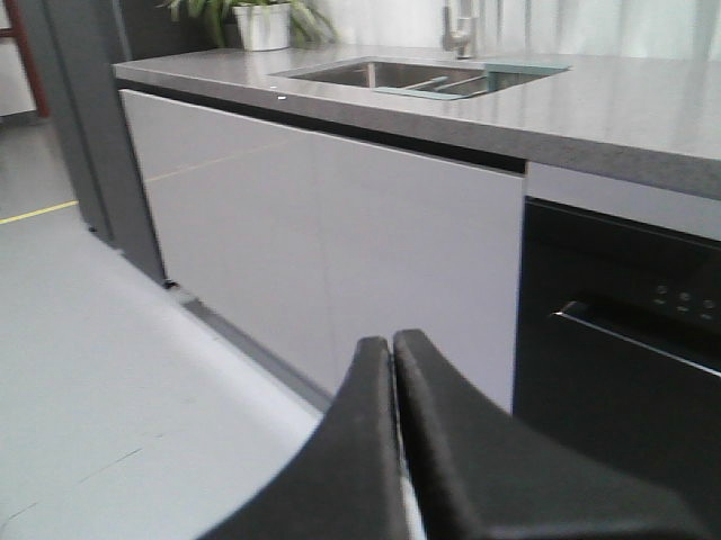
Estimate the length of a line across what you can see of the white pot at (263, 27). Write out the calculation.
Real size ≈ 15.4 cm
Opposite edges: (238, 29), (289, 27)
Apparent size = √((289 − 238)² + (29 − 27)²) = 51 px
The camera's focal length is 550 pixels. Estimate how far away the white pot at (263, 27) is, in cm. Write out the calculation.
Depth = focal length × real size / apparent size = 550 × 15.4 / 51 = 166.1 cm
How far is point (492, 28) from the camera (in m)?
1.396
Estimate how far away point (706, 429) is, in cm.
65.0
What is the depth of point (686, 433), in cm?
67.1
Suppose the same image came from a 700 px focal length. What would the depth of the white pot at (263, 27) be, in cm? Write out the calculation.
Depth = focal length × real size / apparent size = 700 × 15.4 / 51 = 211.4 cm
